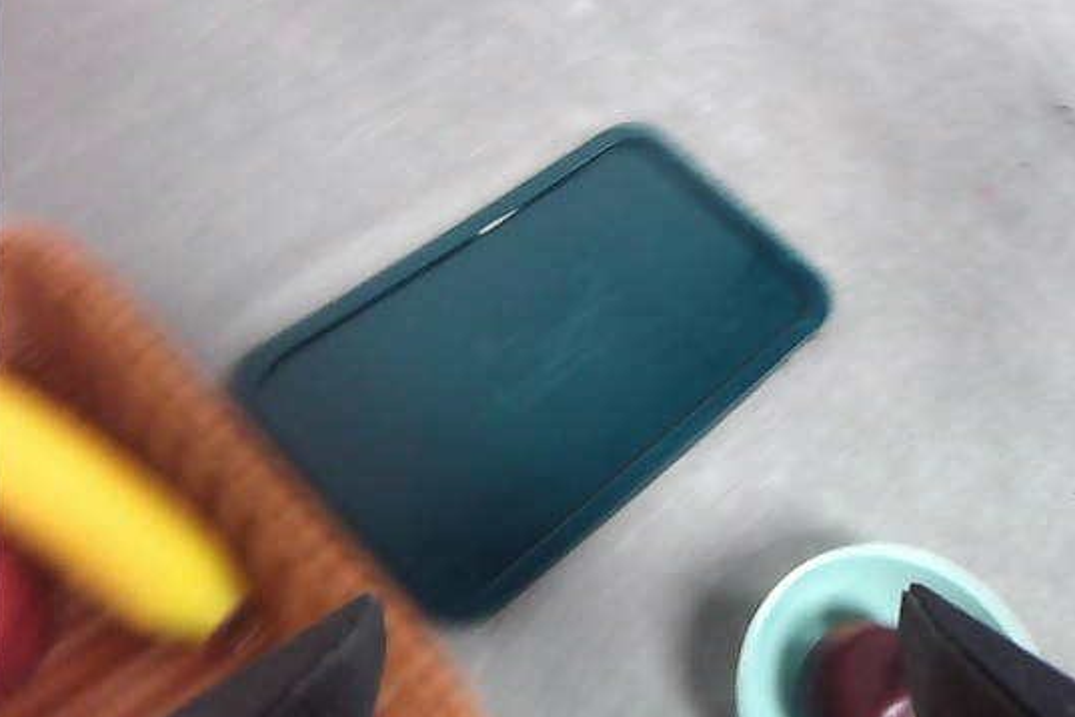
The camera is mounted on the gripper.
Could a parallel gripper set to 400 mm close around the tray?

Yes

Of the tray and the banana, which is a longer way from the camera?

tray

